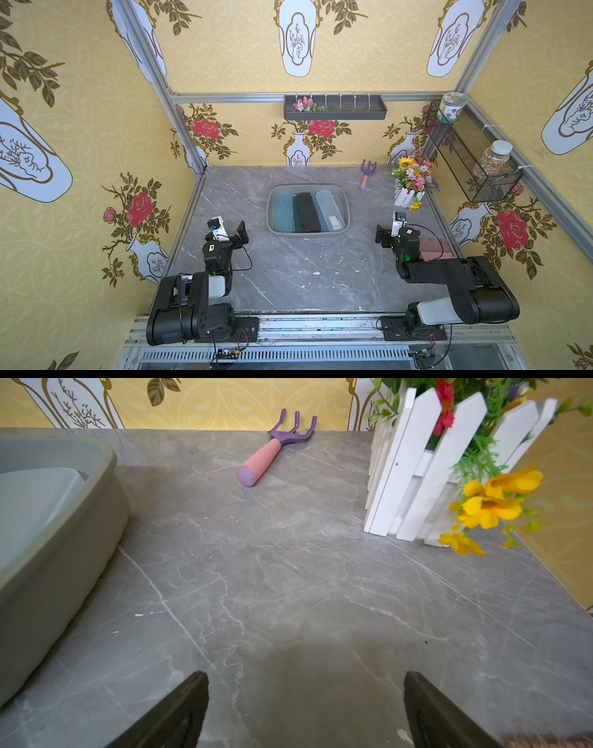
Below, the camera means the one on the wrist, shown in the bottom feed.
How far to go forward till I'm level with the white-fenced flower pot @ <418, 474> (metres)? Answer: Approx. 0.131 metres.
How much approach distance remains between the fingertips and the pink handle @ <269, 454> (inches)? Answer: Around 10.9 inches forward.
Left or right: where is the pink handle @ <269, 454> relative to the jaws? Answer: From what I can see, left.
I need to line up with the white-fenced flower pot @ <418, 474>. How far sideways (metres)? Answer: 0.098 metres right, approximately.
